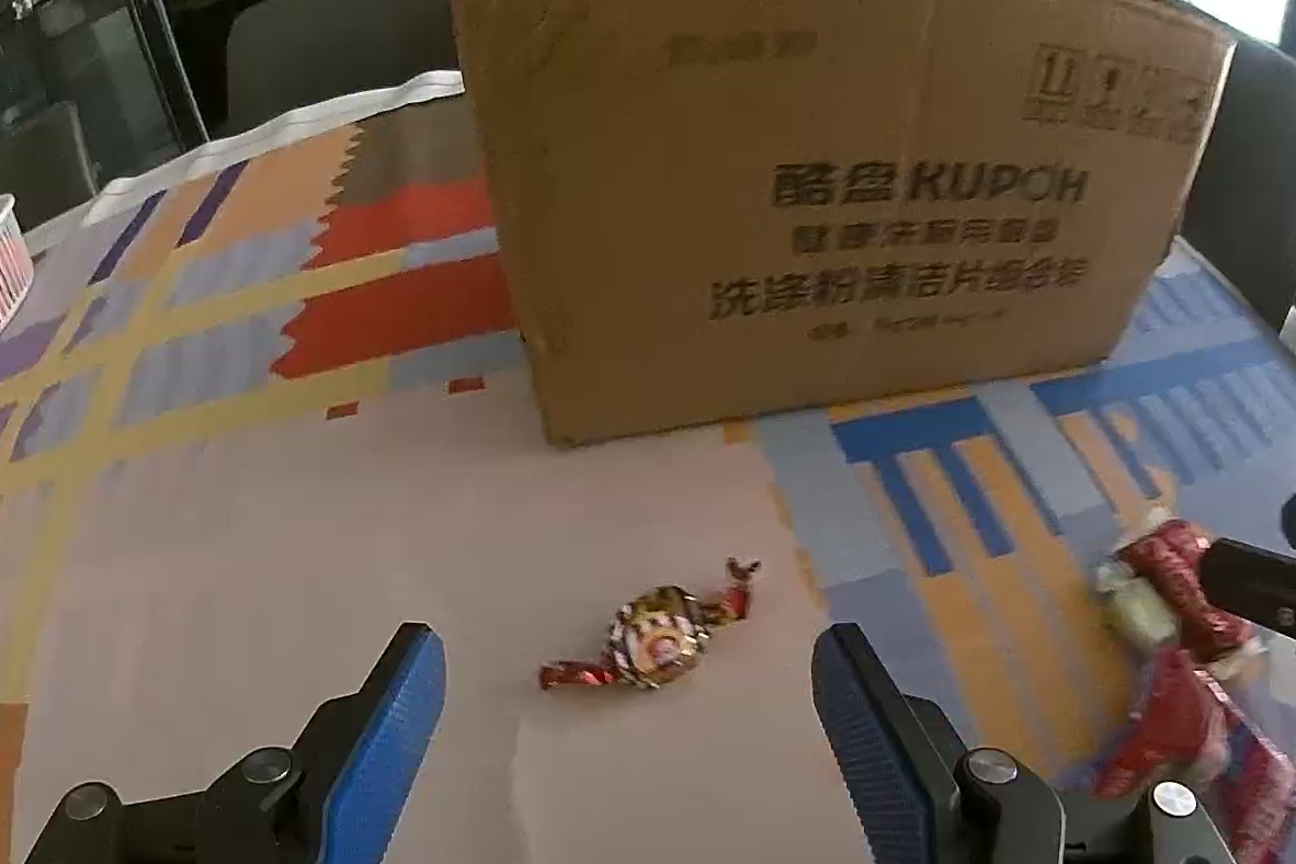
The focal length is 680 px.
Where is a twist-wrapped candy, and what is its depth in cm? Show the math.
Location: (659, 648)
Opposite edges: (634, 599), (682, 675)
Span in the image = sqrt((682 - 634)^2 + (675 - 599)^2) = 90 px
Actual span ≈ 2.3 cm
Distance = focal length * actual span / span in the image = 680 * 2.3 / 90 = 17.4 cm
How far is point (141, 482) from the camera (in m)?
0.227
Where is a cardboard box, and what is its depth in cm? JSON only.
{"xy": [834, 177], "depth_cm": 14.9}
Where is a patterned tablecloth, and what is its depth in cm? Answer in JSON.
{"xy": [144, 506], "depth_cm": 21.9}
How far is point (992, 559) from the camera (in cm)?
18.0
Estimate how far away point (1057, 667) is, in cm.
15.6
